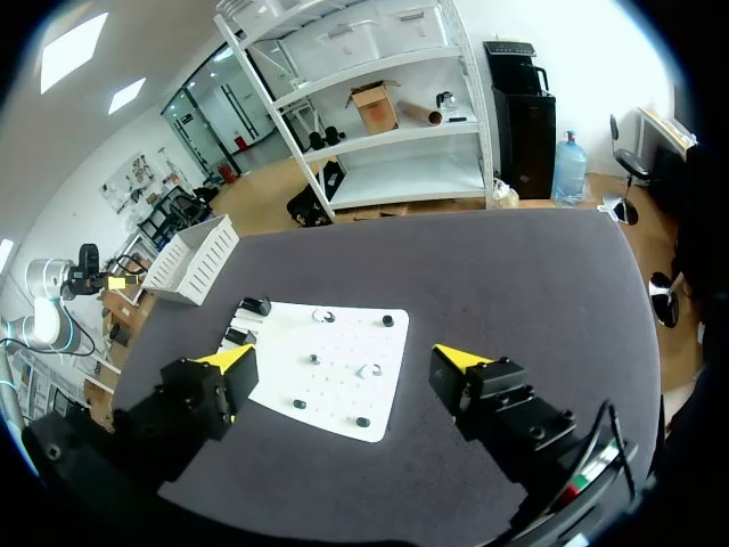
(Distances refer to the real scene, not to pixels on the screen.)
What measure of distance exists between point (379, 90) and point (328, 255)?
3.558ft

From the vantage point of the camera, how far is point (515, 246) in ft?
0.924

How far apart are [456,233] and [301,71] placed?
69.99 inches

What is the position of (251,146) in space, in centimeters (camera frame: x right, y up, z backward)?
(-176.8, 212.6, -366.7)

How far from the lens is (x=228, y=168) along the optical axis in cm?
398.4

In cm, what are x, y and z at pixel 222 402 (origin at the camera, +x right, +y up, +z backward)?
(-4.4, -4.8, -6.5)

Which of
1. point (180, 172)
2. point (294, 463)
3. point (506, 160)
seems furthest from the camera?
point (180, 172)

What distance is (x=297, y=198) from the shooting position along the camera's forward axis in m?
2.015

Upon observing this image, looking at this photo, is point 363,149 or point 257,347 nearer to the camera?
point 257,347

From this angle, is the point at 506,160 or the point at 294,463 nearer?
the point at 294,463

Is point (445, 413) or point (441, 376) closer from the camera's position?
point (441, 376)

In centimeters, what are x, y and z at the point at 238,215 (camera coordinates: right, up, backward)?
(-141.6, 62.9, -278.6)

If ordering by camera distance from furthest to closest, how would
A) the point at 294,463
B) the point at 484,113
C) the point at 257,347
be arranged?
1. the point at 484,113
2. the point at 257,347
3. the point at 294,463

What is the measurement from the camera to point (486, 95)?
3.669 ft

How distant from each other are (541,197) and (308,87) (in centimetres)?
160.5

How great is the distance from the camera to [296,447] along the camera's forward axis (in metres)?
0.218

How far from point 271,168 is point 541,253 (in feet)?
13.038

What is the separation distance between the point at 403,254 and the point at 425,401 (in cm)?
21.1

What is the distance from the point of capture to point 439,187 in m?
1.397

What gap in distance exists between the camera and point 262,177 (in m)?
3.427

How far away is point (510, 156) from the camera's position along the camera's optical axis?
1.153 meters

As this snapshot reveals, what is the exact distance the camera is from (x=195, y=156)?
3.717 meters

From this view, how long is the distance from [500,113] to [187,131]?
469.2 cm
